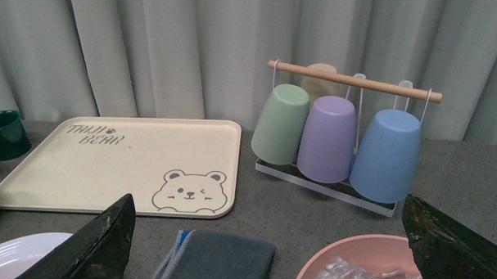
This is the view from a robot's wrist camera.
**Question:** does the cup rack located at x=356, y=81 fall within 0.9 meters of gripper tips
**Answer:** yes

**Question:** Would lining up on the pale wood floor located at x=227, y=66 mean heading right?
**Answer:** I can't answer that: there isn't a pale wood floor in the photo.

